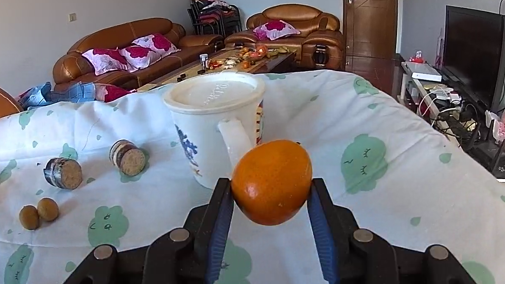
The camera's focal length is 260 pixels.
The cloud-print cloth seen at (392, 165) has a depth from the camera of 201 millimetres.
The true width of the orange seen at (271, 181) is 35 millimetres.
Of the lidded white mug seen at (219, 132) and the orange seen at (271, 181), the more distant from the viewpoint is the lidded white mug.
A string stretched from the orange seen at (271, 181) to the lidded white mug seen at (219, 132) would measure 120 millimetres.
